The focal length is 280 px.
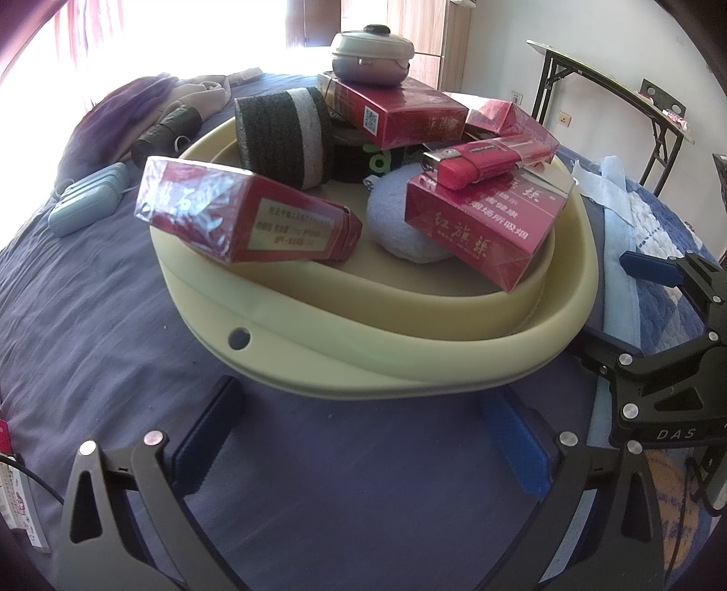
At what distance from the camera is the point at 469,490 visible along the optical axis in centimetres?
8.8

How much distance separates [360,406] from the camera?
0.109m

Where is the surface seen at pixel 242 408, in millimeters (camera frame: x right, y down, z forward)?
(-49, 48, 103)

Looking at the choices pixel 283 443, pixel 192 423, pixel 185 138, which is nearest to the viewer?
pixel 192 423

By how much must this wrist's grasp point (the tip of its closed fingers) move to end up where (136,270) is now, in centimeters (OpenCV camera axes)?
(-13.9, -5.1, 0.2)

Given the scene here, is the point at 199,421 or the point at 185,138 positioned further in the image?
the point at 185,138

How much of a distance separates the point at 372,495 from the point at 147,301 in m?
0.148

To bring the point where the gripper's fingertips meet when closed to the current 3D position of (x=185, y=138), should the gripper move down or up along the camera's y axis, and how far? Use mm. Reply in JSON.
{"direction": "up", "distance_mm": 199}

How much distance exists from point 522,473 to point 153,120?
1.338ft

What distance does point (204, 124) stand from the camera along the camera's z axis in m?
0.249

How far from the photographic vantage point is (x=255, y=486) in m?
0.087

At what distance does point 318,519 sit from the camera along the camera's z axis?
81 mm

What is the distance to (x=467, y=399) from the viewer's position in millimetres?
112

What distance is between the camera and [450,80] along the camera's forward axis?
1.287m

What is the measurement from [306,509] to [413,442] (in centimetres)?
5.2

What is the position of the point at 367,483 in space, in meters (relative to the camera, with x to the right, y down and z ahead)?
(0.003, 0.074, 0.091)

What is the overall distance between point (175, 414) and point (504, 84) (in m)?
2.154

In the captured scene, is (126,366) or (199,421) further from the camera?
(126,366)

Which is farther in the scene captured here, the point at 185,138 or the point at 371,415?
the point at 185,138

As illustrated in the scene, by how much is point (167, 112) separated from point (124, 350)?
10.84 inches

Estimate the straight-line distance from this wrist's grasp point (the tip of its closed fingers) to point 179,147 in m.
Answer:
0.273

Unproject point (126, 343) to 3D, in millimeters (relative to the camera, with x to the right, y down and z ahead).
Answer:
(-124, 25, 107)

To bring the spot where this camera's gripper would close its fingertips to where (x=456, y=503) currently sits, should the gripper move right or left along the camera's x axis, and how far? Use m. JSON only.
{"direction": "right", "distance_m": 0.041}

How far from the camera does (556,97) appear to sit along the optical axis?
1.082 m

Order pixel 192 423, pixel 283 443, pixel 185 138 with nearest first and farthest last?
pixel 192 423 < pixel 283 443 < pixel 185 138

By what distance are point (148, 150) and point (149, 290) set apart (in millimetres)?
174

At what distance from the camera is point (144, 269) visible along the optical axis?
0.133 m
